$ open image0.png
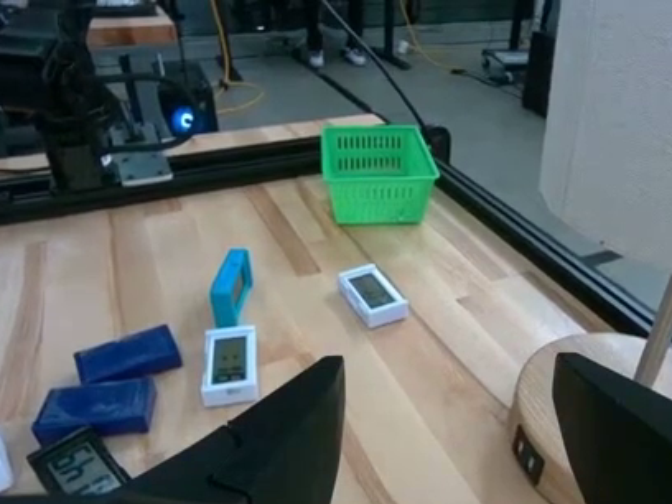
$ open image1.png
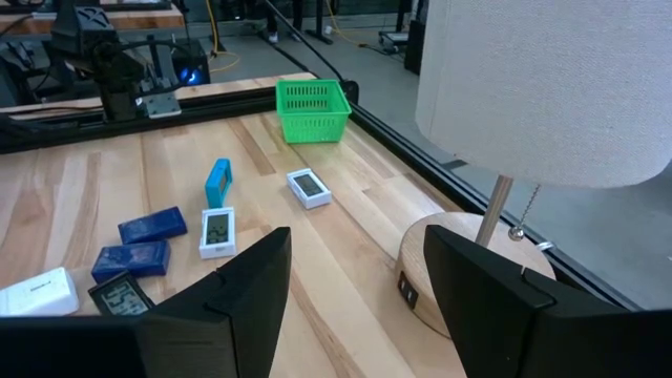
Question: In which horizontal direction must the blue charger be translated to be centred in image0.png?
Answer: right

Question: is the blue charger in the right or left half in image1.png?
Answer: left

